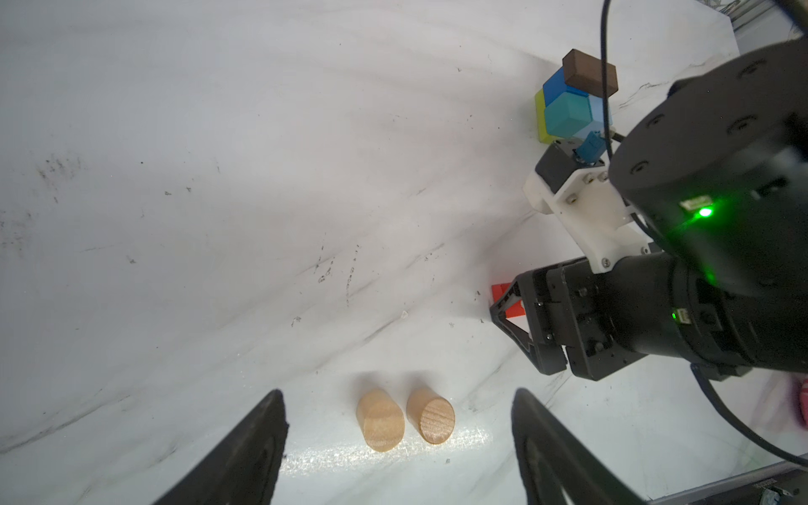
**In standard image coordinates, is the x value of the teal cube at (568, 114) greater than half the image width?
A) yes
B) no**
A

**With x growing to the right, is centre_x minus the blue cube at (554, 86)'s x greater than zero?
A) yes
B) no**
B

